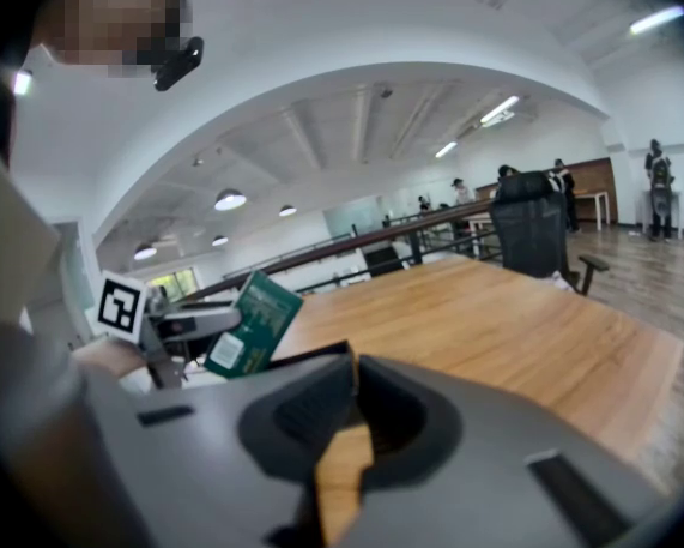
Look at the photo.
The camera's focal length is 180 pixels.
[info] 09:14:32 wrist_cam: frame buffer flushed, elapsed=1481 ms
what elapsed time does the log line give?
1481 ms
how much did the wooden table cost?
i can't tell the price of the table from a photo.
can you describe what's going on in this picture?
it's a fisheye view of a big white room with an arched opening, hanging lamps and a wooden table up front. a gripper with a black and white marker on it is holding something flat and green, and another gripper's dark jaws are at the bottom. a few people are standing around in the background.
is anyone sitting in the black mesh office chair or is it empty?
looks empty
what is distance of the packet at <254, 323> to the camera
0.23 m.
